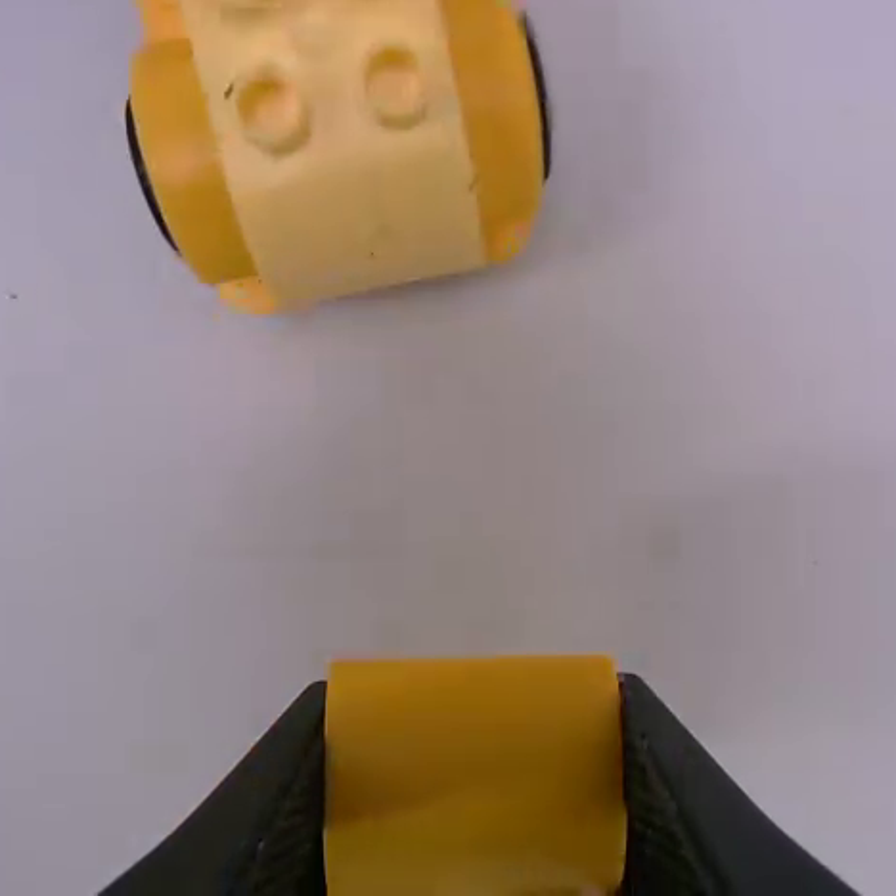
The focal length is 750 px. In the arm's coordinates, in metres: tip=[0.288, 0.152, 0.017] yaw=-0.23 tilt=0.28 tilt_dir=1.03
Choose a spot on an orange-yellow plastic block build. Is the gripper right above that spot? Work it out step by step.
Orange-yellow plastic block build: pixel (364, 115)
Spot straight below the gripper: (473, 720)
Error right in the image ≈ -0.011 m
Error up in the image ≈ 0.075 m
Image right, in the arm's axes = (cos(yaw), sin(yaw)) = (cos(-0.23), sin(-0.23)) = (0.974, -0.228)
Image up, in the arm's axes = (-sin(yaw), cos(yaw)) = (0.228, 0.974)
Move = error right × image right + error up × image up = -0.011 × (0.974, -0.228) + 0.075 × (0.228, 0.974) = (0.006, 0.076) m
New position = tip + move = (0.288, 0.152) + (0.006, 0.076) = (0.294, 0.228) m
Length of the move = √(0.006² + 0.076²) = 0.076 m
Lined up (within 0.02 m)? 0.076 ≥ 0.02, so no
